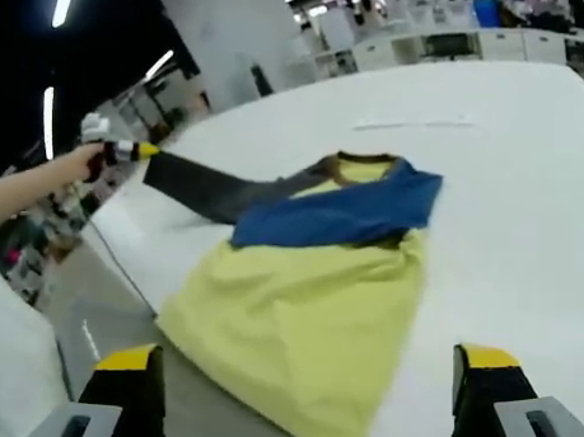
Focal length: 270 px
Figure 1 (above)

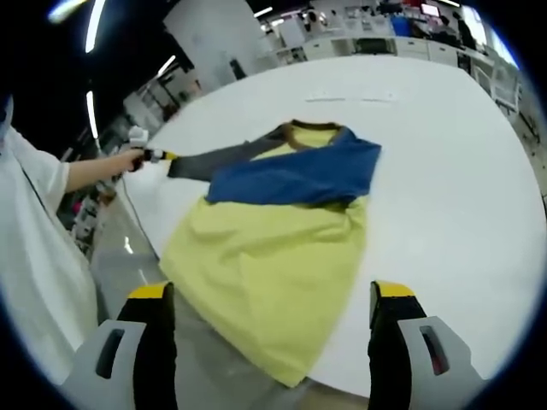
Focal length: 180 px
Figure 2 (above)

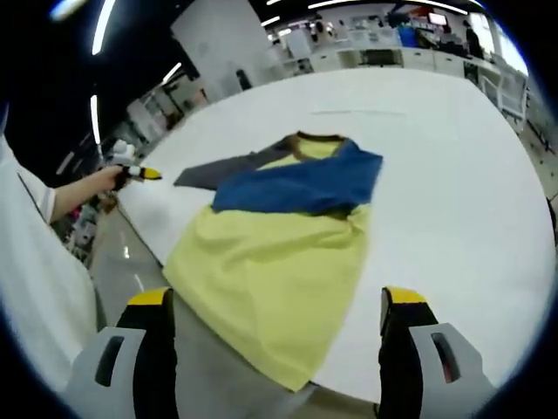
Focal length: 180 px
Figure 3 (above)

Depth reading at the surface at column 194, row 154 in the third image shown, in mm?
around 711 millimetres
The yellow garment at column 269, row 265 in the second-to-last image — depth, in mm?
around 239 millimetres
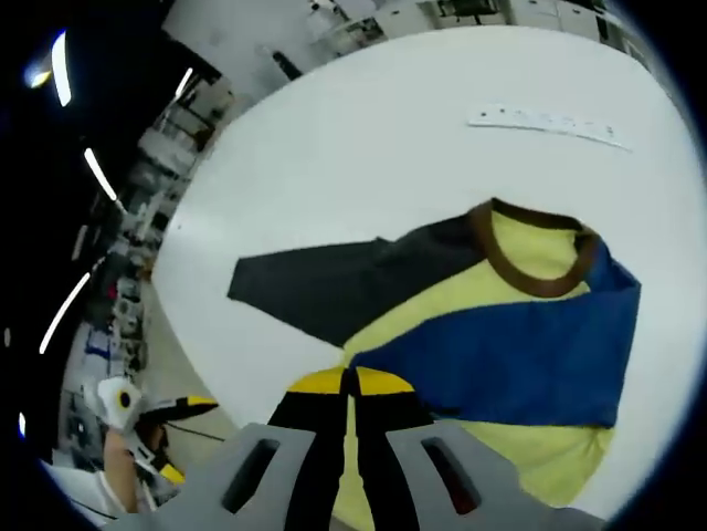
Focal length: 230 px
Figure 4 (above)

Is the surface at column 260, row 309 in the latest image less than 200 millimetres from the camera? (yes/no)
no
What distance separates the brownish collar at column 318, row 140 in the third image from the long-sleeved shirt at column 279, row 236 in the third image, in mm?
around 243 millimetres
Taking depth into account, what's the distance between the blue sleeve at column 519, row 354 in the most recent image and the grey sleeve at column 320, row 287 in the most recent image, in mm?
around 246 millimetres
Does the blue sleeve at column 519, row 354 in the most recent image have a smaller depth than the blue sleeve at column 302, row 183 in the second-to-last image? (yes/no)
yes
